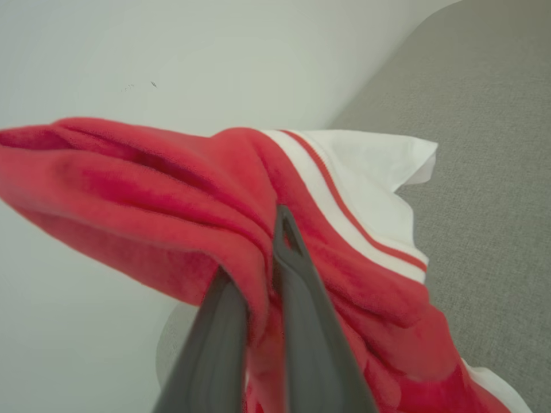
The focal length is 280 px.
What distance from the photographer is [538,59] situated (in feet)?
1.09

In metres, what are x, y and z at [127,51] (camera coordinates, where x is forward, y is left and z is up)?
(0.344, 0.188, 0.198)

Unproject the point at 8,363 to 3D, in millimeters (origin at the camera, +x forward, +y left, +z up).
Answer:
(357, 371, -220)

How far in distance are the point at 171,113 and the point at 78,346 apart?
15.31 inches

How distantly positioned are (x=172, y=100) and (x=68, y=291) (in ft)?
1.03

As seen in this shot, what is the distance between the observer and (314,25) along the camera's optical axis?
53.8cm

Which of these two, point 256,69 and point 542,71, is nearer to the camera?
point 542,71

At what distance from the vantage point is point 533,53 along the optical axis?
0.34 metres

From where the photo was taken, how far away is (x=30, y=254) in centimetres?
34.0

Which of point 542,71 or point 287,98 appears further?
point 287,98

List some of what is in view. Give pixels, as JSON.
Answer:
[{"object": "seat", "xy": [527, 201]}]

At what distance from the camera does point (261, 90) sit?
1.649 ft

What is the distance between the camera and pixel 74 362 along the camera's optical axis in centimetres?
42.1

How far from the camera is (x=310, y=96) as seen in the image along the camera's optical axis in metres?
0.55

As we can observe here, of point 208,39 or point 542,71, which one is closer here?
point 542,71

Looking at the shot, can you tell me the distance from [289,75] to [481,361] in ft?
1.63

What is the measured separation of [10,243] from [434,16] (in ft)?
2.38

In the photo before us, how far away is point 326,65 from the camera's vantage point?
0.57 metres
